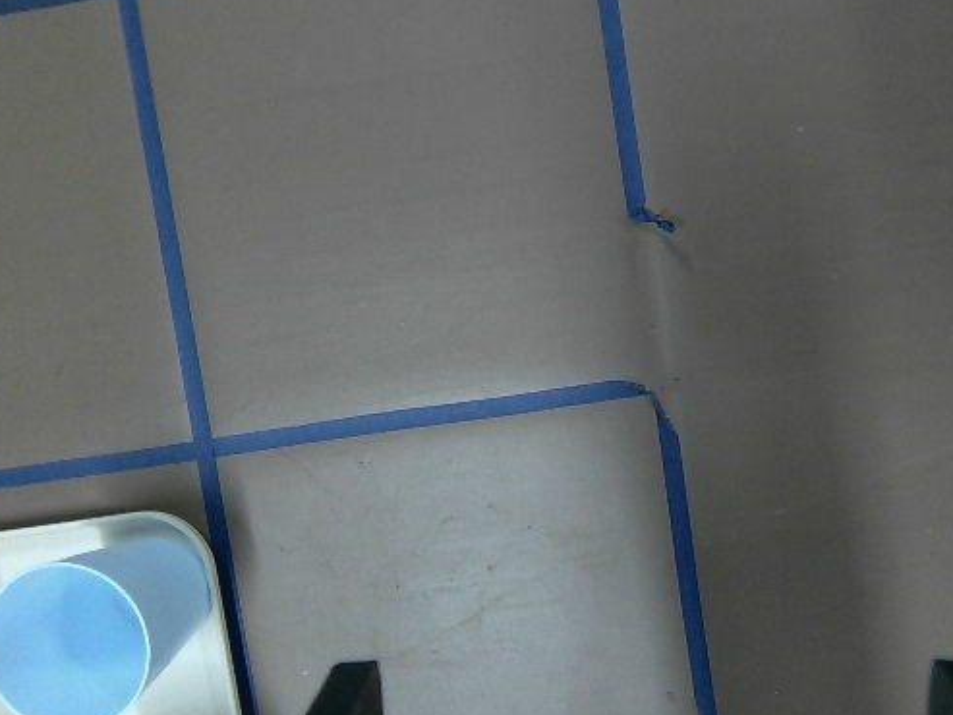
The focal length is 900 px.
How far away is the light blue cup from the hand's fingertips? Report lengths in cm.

40 cm

